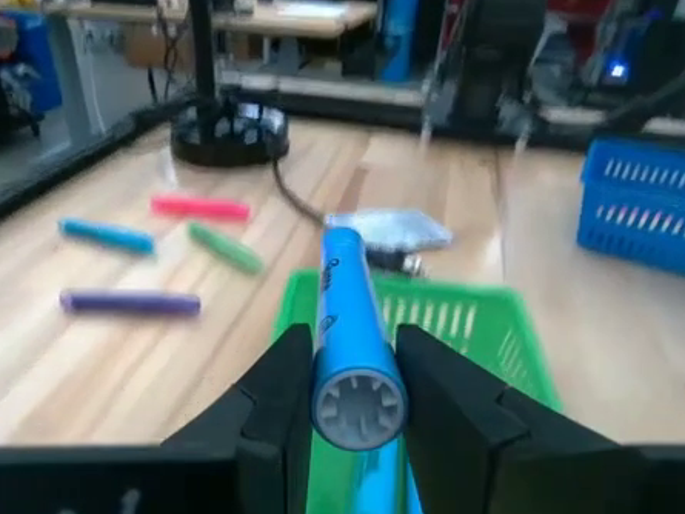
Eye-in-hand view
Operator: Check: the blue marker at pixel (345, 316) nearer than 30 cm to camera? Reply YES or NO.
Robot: YES.
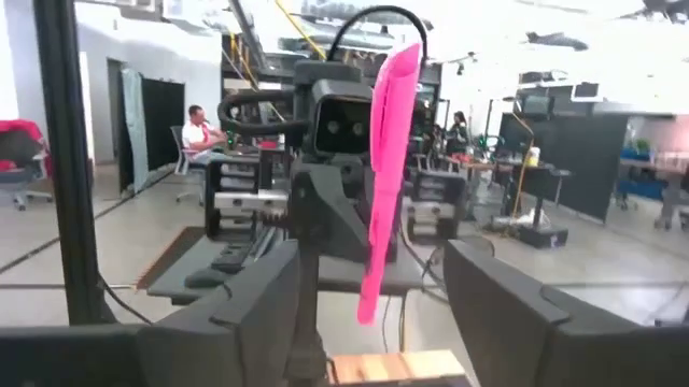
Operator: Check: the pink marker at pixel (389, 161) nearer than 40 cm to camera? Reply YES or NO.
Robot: YES.
